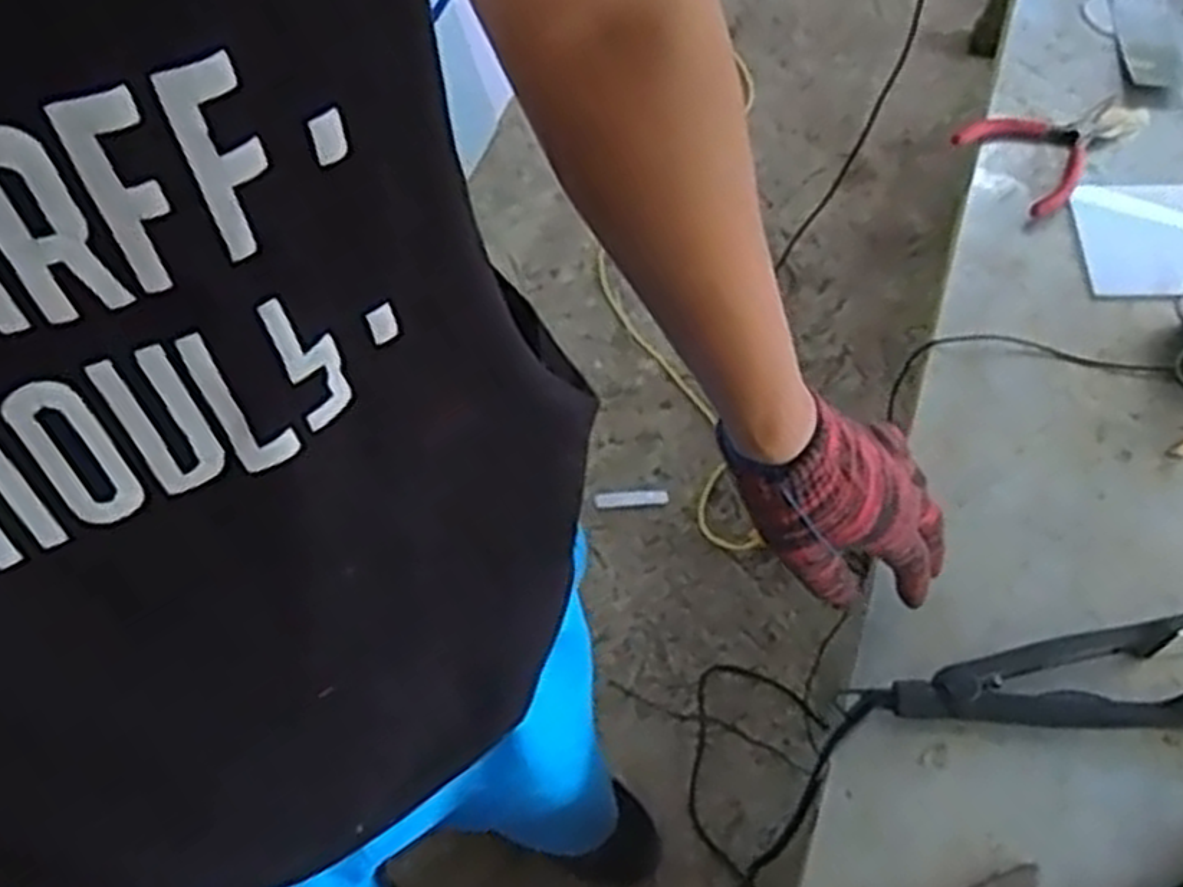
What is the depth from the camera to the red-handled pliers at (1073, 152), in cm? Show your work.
Opposite edges: (1028, 222), (1144, 109)
Actual span across the line of sight ≈ 13.2 cm
Apparent span = √((1144 - 1028)² + (222 - 109)²) = 162 px
Focal length ≈ 1120 px
Depth = focal length × actual span / apparent span = 1120 × 13.2 / 162 = 91.3 cm
